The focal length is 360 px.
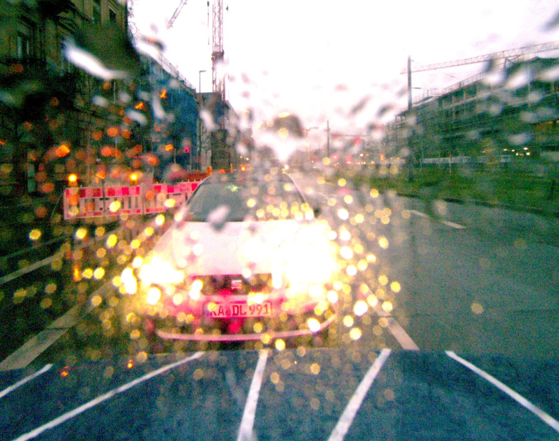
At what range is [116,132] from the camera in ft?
71.3

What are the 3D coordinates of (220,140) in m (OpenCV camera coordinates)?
(-5.88, -8.12, 34.90)

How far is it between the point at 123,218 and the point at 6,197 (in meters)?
5.24

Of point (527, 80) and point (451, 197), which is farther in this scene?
point (527, 80)

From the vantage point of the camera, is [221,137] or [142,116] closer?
[142,116]

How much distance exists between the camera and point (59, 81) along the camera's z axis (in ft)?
43.7

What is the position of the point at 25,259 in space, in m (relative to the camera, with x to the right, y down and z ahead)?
(-4.96, 0.73, 7.01)

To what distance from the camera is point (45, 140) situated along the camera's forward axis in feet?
48.6

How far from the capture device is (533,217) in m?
9.76

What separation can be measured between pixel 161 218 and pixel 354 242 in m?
6.35

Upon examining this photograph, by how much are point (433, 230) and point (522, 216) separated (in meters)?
3.30

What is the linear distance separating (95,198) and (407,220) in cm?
882

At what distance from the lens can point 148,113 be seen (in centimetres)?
2699

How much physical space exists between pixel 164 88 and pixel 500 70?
71.6 meters

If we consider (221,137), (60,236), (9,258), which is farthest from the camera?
(221,137)

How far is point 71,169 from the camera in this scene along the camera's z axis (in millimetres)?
16435

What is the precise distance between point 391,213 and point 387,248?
4.49 metres

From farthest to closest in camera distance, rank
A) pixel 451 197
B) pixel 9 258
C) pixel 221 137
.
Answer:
pixel 221 137
pixel 451 197
pixel 9 258

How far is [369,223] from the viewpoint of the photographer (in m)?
9.76

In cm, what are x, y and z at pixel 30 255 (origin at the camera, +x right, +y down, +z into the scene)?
(-500, 66, 719)

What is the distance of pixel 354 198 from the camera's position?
1599 centimetres

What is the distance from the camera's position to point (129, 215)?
1081cm

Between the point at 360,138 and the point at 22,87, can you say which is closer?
the point at 22,87
